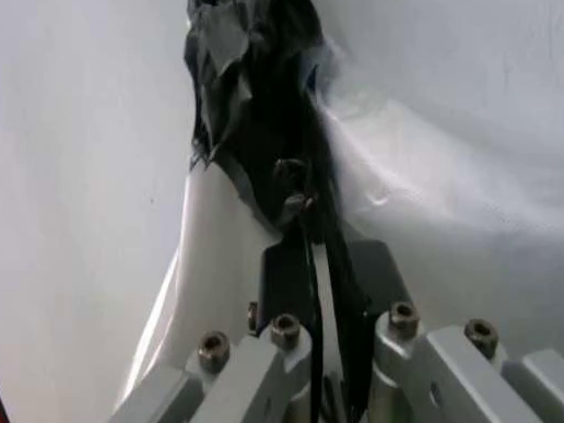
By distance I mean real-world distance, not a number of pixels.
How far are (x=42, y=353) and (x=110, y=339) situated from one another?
0.674 ft

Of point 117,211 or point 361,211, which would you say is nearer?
point 361,211

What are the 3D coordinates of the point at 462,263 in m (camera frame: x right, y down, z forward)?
(0.060, 0.013, 0.118)

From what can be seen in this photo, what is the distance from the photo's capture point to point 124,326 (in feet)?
1.028

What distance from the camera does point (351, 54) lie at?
0.489 ft

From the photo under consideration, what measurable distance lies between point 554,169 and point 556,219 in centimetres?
1.6

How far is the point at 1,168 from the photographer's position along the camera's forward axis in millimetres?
395

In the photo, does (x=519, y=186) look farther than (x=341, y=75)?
No

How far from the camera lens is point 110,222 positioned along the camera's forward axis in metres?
0.288

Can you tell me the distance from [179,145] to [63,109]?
140 millimetres

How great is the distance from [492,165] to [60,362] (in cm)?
48.4

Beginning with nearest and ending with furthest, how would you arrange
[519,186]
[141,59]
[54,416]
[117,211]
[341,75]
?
[519,186] < [341,75] < [141,59] < [117,211] < [54,416]

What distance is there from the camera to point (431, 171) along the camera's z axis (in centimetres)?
12.5

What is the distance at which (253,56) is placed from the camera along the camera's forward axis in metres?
0.114

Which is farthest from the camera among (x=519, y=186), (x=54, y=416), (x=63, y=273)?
(x=54, y=416)

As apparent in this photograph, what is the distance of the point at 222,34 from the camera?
117 mm

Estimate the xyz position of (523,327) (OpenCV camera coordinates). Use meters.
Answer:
(0.074, 0.027, 0.107)

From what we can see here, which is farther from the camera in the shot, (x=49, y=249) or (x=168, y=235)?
(x=49, y=249)

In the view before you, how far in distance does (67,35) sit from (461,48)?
270 millimetres

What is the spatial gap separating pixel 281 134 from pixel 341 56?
0.047 meters

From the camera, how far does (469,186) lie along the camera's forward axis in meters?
0.118

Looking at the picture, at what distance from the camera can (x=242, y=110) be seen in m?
0.115

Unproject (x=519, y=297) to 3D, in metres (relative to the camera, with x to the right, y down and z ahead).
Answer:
(0.072, 0.020, 0.107)
